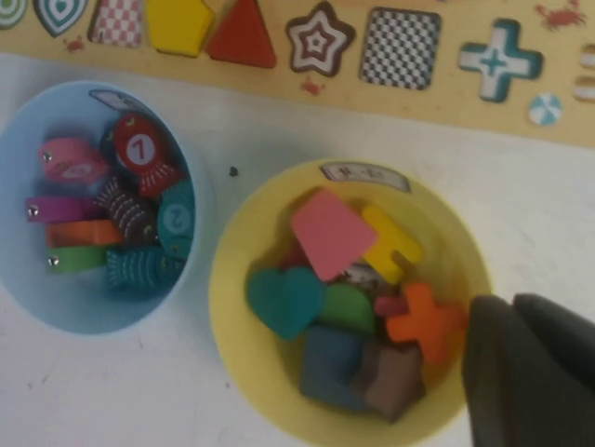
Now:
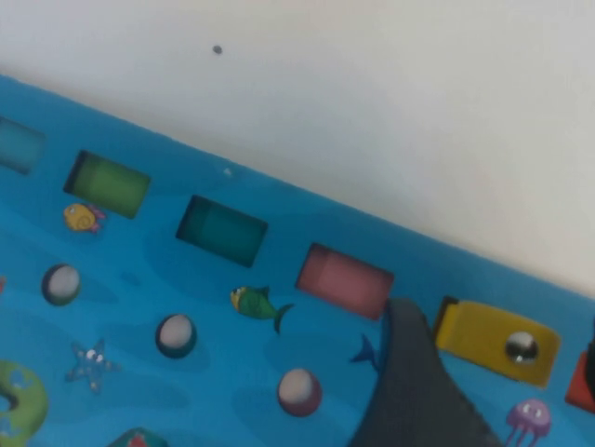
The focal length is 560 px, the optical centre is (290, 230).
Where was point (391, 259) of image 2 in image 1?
out of view
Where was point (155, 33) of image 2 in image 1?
out of view
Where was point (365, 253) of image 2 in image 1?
out of view
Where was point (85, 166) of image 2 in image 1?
out of view
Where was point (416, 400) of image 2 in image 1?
on the gripper
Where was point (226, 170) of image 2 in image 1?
out of view
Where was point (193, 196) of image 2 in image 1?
out of view
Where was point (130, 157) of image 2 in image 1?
out of view
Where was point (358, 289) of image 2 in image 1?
out of view
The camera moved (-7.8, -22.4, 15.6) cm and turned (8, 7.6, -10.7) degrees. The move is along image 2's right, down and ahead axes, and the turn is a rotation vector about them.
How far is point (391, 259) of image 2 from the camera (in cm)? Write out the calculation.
In image 1: out of view, so can't triangulate
Depth ≈ 16.8 cm
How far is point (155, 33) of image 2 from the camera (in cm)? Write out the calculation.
In image 1: out of view, so can't triangulate
Depth ≈ 20.3 cm
